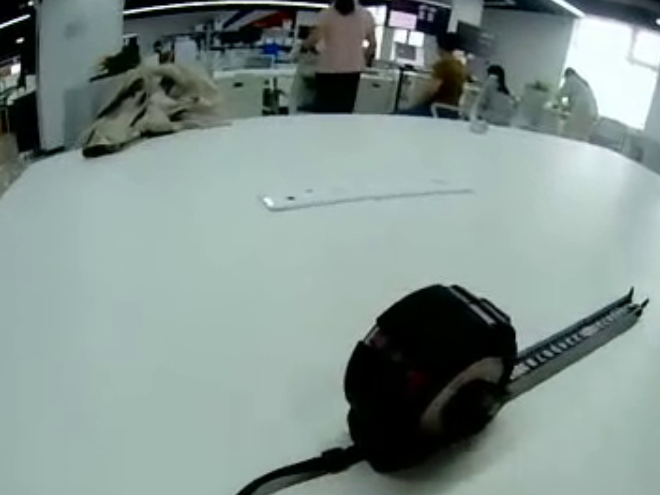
depth reading for the tape measure at (434, 377) = 0.15 m.
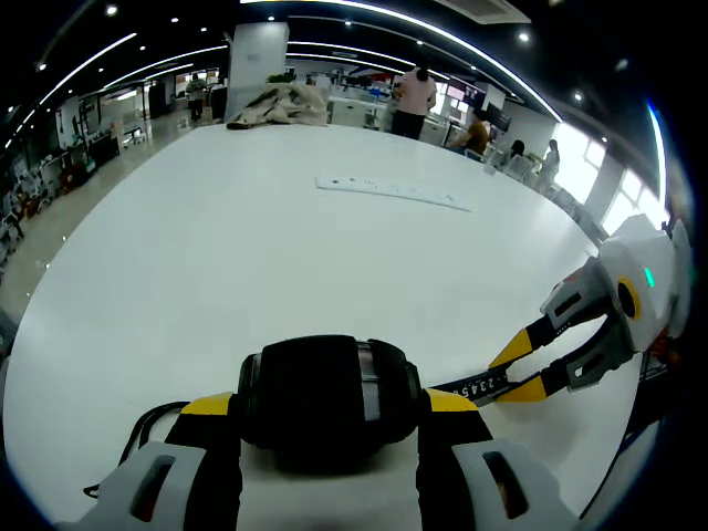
depth reading for the black tape measure case at (329, 386) = 0.07 m.
